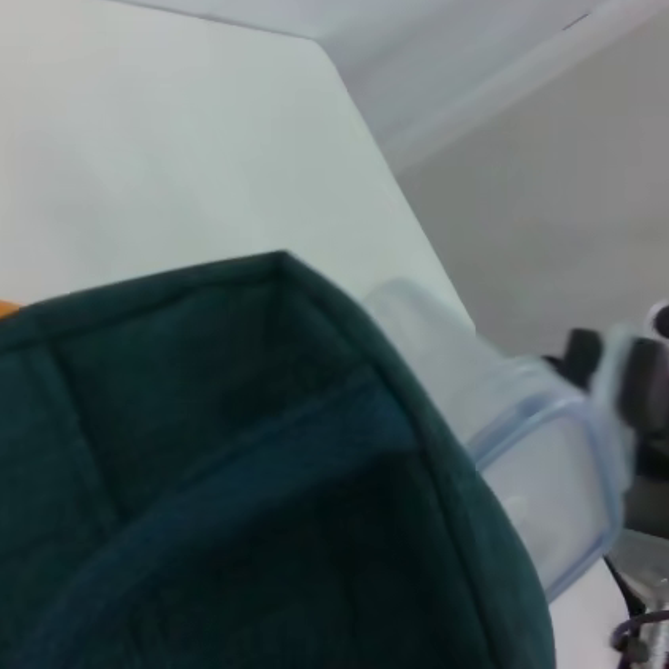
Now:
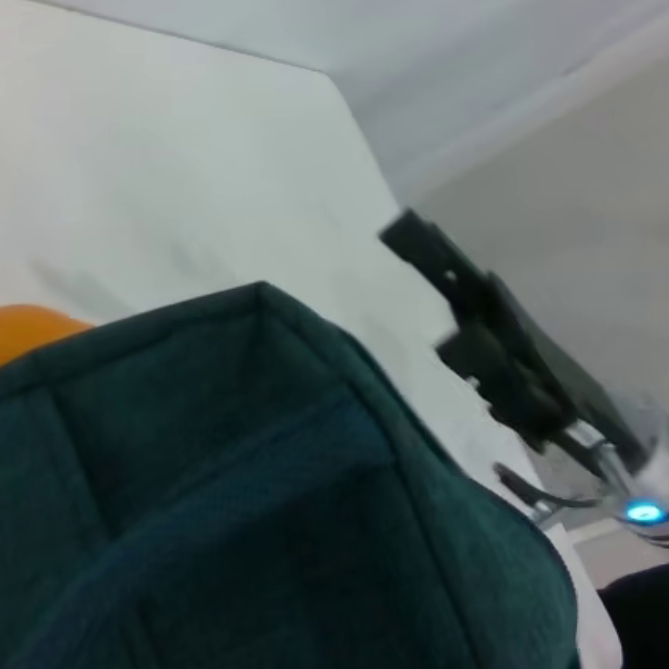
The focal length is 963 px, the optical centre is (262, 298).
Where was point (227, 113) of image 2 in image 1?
[213, 86]
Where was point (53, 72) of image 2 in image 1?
[27, 52]
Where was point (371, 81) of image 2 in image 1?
[363, 46]
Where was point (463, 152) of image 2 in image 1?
[463, 115]
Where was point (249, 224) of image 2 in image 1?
[238, 200]
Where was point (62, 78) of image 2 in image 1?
[37, 58]
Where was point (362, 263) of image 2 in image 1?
[357, 235]
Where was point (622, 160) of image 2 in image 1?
[625, 116]
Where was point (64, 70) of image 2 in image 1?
[39, 49]
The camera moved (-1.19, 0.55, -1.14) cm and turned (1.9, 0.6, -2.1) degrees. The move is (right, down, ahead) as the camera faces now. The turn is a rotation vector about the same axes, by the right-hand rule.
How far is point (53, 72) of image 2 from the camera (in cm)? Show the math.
Match in image 1: (27, 52)
Lens distortion: small
Without the rotation = (27, 52) rotated by (-1.9, -0.6, 2.1) degrees = (27, 77)
Disparity in x = 27 − 53 = -26 px
Pixels from centre = 27 − 262 = -235 px
Depth = (focal length × move right − pixels from centre × move ahead) / disparity = (963 × (-1.19) − (-235) × (-1.14)) / (-26) = (-1145.97 − 267.9) / (-26) = -1413.87 / (-26) = 54.4 cm
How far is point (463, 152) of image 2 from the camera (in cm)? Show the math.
Match in image 1: (463, 115)
Lens distortion: small
Without the rotation = (463, 115) rotated by (-1.9, -0.6, 2.1) degrees = (457, 155)
Disparity in x = 457 − 463 = -6 px, too small to triangulate
Estimated depth ≈ 139.8 cm
